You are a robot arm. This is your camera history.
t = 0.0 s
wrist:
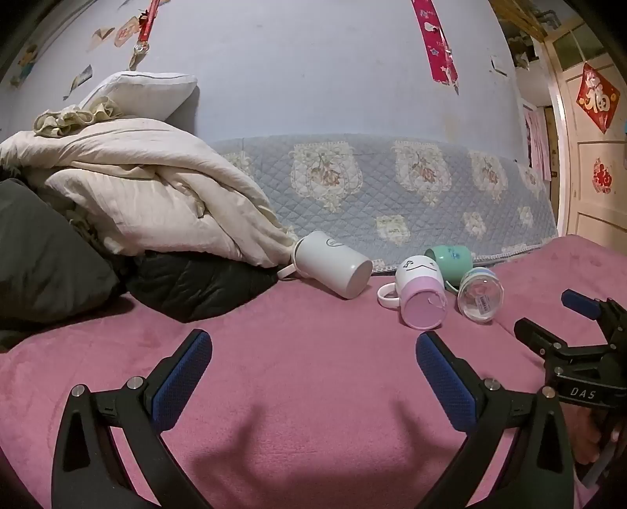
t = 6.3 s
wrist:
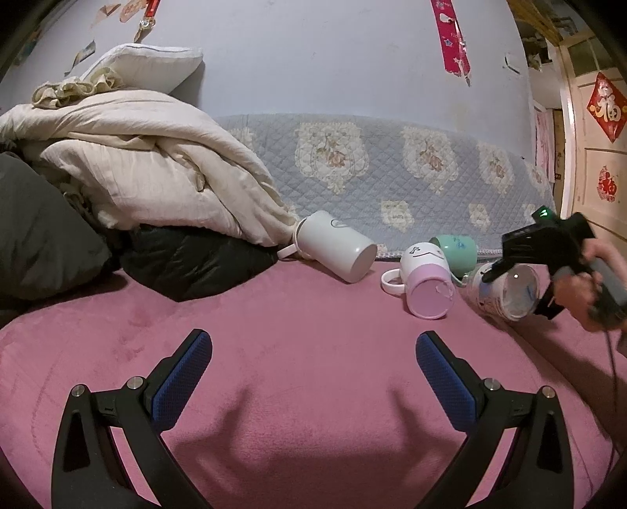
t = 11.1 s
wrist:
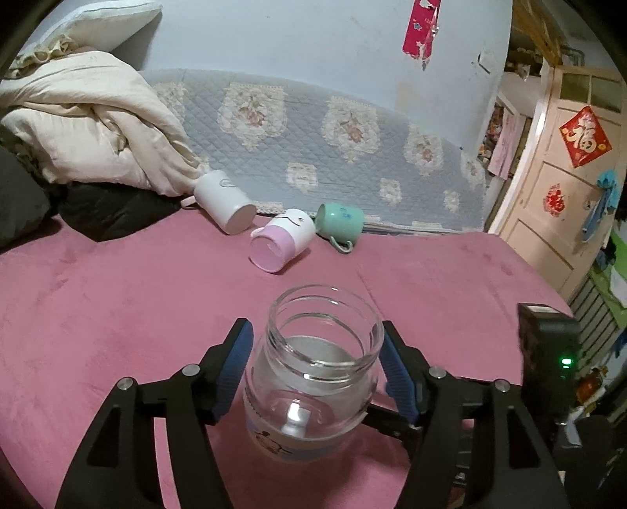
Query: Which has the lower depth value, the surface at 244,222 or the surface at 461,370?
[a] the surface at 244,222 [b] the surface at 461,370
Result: b
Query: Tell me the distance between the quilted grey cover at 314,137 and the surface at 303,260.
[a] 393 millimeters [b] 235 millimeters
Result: a
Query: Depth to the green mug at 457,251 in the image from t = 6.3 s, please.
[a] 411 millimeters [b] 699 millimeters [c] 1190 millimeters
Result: a
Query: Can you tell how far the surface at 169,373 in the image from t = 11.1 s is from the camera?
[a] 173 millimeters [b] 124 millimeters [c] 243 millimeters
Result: a
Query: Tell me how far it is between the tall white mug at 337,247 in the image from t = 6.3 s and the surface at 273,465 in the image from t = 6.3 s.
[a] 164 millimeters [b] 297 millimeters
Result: b
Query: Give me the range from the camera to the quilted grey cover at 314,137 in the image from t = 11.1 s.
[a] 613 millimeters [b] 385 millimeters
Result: a
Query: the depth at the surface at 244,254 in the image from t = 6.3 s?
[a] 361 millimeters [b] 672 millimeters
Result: a
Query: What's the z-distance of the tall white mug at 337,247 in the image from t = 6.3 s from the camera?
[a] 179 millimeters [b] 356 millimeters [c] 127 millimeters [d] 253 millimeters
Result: b
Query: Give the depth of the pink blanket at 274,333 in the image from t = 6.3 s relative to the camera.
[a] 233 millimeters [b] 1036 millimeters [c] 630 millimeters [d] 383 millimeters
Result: a
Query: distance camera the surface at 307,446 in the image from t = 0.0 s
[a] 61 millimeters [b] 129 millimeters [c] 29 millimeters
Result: b
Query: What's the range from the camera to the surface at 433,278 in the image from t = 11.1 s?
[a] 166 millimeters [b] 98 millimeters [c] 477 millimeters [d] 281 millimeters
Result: c
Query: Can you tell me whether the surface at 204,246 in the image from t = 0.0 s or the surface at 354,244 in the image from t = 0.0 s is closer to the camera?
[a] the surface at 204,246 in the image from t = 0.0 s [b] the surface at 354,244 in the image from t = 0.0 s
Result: a
